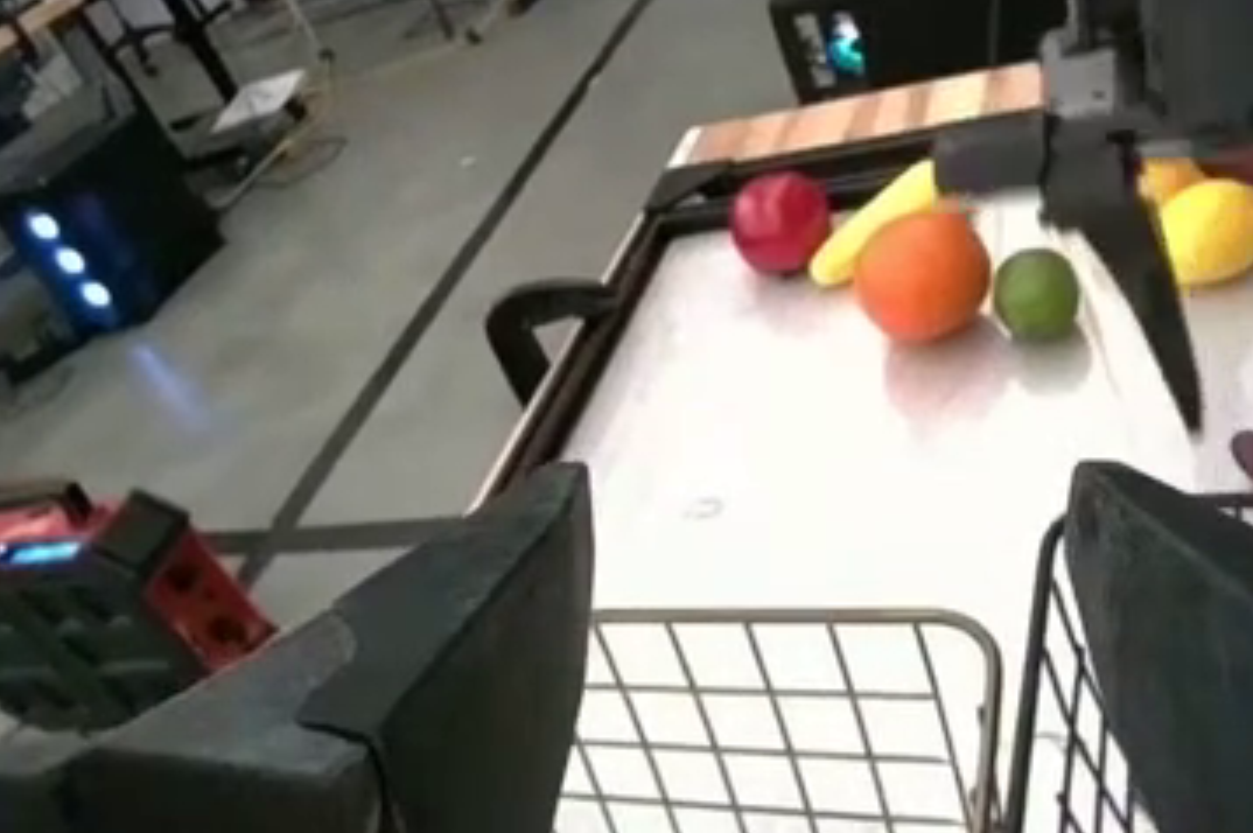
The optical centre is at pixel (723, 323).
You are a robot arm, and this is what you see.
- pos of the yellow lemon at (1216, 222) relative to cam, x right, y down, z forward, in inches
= (10.2, -2.1, 23.4)
